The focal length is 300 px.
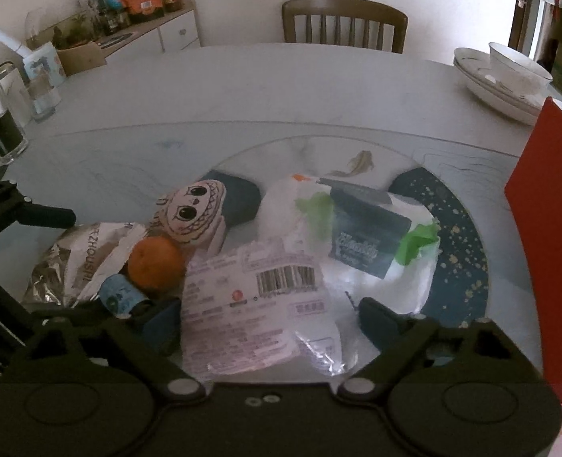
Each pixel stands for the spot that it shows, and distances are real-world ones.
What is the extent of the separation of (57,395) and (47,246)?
245 millimetres

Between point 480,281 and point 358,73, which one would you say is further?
point 358,73

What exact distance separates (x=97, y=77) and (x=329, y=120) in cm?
54.3

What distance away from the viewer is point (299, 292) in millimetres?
123

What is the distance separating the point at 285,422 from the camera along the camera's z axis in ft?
0.14

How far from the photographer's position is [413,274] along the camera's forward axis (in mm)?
149

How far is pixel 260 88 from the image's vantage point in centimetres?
36.3

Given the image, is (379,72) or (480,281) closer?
(480,281)

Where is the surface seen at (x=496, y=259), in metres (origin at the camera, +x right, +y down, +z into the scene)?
(0.167, 0.024, 0.185)

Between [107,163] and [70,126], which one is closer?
[107,163]

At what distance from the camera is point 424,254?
145 mm

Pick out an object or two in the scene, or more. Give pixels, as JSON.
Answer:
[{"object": "clear pink-printed packet", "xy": [255, 306]}]

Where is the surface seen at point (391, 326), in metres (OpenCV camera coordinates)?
(0.042, 0.037, 0.103)

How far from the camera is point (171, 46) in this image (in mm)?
844

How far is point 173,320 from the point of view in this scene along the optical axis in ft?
0.40

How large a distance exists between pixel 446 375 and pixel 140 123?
390 millimetres

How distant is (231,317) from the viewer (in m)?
0.12

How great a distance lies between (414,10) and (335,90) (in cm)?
90.2
